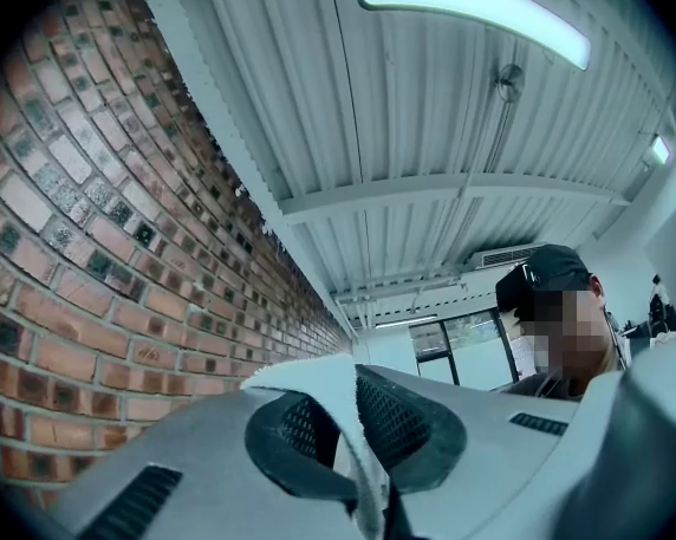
Please tell me the depth of the surface at (193, 200) as seen from the camera. Give it in feet.
Around 1.5 feet
does the surface at (239, 330) exceed 1.2 feet in distance from the camera
Yes
Answer this for the image: the surface at (349, 267) closer to the camera than the surface at (491, 357)?
Yes
In this picture, how far from the camera is the surface at (409, 155) in feet?
Around 3.6 feet
